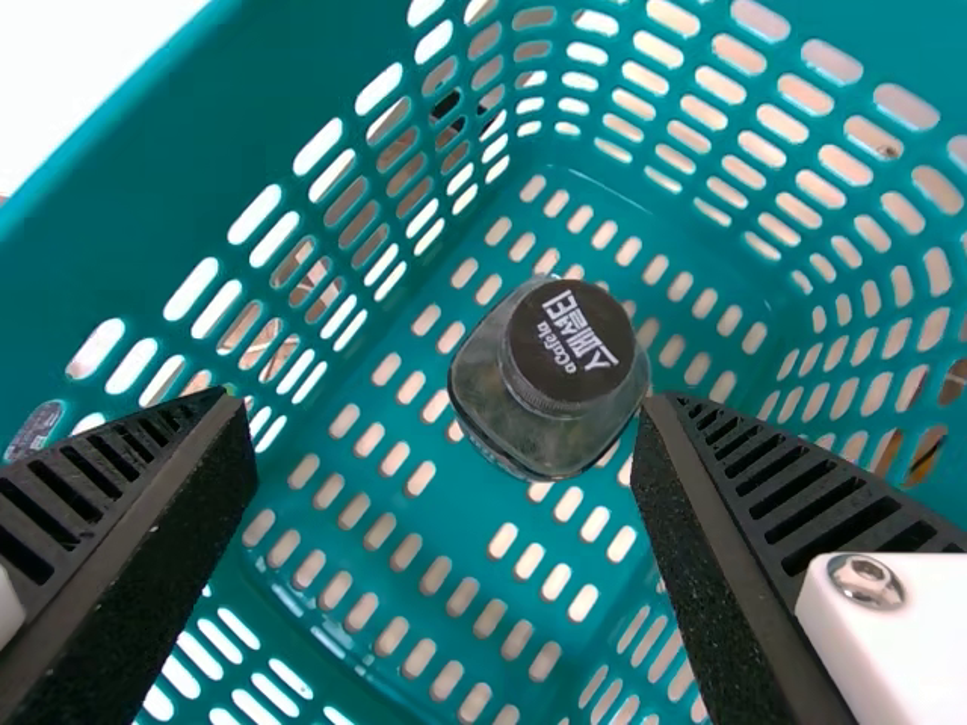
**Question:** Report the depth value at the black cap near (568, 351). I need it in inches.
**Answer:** It's roughly 6.8 inches from the lens.

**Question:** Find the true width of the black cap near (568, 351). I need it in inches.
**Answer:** Best guess: 1.6 inches.

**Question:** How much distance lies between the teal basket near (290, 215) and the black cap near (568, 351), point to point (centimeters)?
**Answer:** They're about 12.5 centimeters apart.

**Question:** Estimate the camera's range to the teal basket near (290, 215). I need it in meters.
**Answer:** Maybe 0.227 meters.

